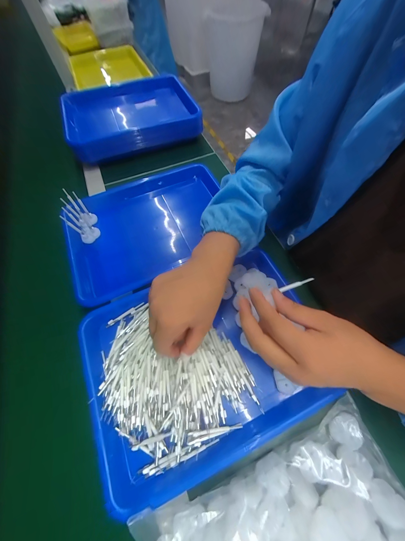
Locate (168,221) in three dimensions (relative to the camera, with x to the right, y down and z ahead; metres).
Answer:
(-0.072, -0.103, 0.420)

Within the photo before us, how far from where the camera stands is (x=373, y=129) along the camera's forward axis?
0.571 ft

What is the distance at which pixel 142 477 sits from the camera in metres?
0.24

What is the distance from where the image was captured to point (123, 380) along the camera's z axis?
0.870 feet

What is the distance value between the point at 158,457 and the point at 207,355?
13.1 cm

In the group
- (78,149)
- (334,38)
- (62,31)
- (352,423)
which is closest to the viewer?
(334,38)

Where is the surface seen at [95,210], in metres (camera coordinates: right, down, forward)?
(-0.227, -0.127, 0.423)

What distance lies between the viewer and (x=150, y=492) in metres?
0.23

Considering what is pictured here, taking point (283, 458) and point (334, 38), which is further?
point (283, 458)

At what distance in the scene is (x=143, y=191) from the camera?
0.45 m

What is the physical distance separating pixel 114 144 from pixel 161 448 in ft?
1.91

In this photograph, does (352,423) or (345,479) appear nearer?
(345,479)

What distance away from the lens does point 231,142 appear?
1.72 meters

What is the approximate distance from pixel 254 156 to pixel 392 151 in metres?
0.17

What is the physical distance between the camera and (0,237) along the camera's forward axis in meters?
0.56

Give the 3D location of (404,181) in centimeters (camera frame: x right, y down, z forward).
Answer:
(17.7, -7.8, 17.4)

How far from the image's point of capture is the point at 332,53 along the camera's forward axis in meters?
0.20

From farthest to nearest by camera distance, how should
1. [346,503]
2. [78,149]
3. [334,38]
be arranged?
[78,149] → [346,503] → [334,38]

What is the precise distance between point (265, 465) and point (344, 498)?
84 millimetres

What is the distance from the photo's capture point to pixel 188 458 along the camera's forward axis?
0.25 m

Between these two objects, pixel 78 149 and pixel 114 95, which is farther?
pixel 114 95

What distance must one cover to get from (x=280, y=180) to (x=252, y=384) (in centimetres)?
30.3

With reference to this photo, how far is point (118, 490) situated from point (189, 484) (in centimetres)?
8.4
